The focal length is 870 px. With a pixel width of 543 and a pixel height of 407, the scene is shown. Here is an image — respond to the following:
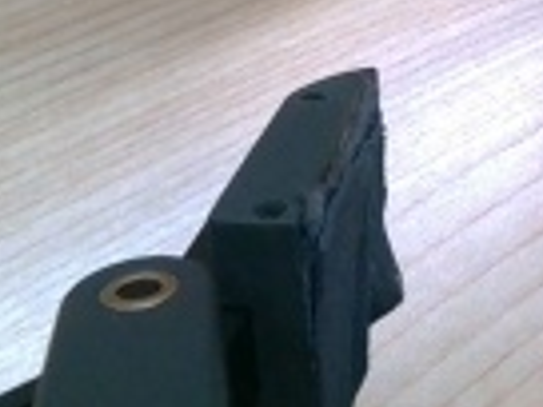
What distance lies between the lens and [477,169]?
167mm

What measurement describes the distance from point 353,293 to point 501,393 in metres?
0.074

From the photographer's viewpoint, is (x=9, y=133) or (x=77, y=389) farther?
(x=9, y=133)

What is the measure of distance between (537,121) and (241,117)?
59mm

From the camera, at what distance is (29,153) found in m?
0.164

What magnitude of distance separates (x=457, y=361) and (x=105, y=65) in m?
0.084

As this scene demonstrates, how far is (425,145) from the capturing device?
16.8 cm

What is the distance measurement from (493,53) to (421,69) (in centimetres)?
1.6

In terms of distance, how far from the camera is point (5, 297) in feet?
0.511

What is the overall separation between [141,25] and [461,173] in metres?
0.067

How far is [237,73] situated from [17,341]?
0.194 feet

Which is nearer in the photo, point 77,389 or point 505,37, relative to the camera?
point 77,389

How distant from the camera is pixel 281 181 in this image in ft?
0.268

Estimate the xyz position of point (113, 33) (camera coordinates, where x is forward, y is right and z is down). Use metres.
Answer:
(0.173, -0.028, -0.032)

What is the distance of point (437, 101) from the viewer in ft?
0.562

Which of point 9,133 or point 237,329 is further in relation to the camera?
point 9,133

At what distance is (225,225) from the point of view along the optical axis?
0.076m

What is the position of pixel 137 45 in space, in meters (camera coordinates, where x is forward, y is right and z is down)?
(0.172, -0.024, -0.030)

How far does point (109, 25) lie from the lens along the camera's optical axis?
6.82 inches

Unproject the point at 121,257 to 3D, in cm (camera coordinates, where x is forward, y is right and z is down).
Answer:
(15.9, -2.4, 0.9)

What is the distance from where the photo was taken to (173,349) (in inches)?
2.71
